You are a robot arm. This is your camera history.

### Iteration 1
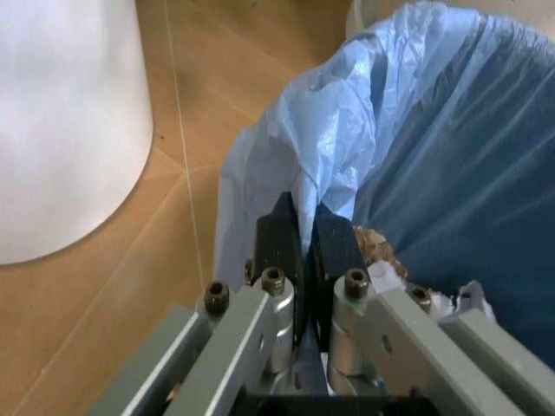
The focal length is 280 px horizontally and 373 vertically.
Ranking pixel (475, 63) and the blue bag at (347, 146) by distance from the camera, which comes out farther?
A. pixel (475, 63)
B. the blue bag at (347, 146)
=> A.
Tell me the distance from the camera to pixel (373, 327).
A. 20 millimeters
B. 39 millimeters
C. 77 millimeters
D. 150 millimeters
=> C.

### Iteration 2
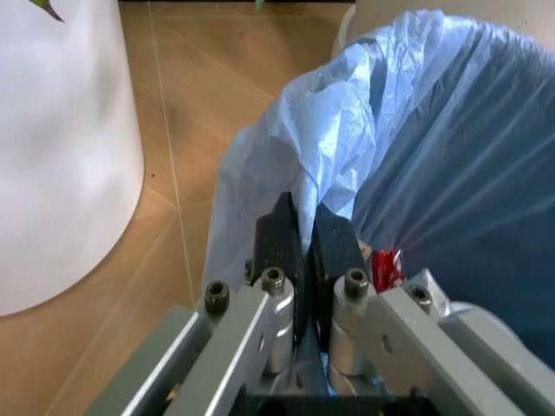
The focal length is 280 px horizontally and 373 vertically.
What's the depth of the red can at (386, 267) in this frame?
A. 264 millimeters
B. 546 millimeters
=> A.
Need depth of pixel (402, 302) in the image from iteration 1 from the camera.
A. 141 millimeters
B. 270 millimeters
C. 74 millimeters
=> C.
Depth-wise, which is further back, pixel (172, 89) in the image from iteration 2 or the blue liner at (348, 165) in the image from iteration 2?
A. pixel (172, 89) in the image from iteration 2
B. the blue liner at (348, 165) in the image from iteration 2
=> A.
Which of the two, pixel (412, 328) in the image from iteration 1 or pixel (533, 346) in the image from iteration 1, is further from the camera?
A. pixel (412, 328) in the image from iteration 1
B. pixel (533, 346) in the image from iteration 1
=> B.
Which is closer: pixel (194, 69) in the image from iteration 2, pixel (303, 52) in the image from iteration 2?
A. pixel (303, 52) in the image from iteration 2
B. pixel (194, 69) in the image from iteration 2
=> B.
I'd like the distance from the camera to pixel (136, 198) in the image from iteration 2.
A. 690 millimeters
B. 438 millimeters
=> B.
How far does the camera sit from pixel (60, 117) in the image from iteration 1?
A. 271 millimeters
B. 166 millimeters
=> A.
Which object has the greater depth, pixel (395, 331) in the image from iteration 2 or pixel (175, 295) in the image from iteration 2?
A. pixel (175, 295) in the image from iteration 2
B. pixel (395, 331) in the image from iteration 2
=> A.
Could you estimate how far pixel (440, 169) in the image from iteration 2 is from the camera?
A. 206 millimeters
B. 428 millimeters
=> A.
